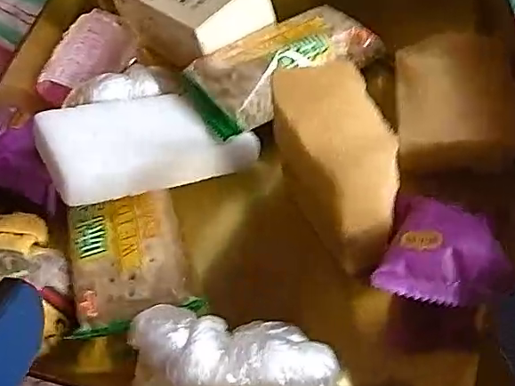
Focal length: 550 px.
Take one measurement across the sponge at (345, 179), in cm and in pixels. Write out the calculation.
Real span ~ 8.6 cm
Edges: (317, 66), (368, 272)
Apparent span = sqrt((368 - 317)**2 + (272 - 66)**2) = 212 px
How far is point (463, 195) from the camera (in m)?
0.225
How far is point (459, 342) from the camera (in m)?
0.199
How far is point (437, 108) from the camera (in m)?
0.227
